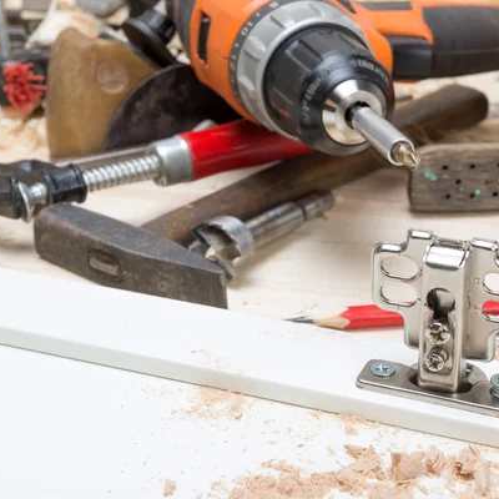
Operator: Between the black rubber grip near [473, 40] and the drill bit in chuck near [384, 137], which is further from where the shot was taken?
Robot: the black rubber grip
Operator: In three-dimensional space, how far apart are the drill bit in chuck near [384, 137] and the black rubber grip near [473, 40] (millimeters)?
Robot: roughly 191 millimeters
